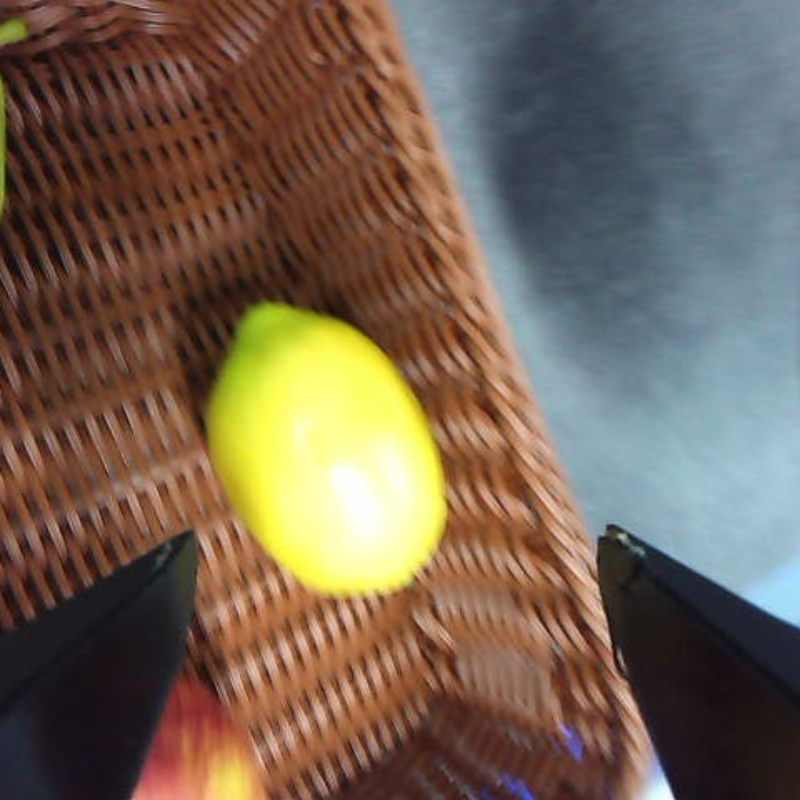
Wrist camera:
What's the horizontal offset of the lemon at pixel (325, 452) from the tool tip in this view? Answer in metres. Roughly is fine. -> 0.02m to the left
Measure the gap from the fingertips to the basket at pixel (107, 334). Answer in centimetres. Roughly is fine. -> approx. 12cm
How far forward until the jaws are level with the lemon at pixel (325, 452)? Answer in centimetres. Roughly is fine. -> approx. 5cm
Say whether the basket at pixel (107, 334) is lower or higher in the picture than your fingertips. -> higher
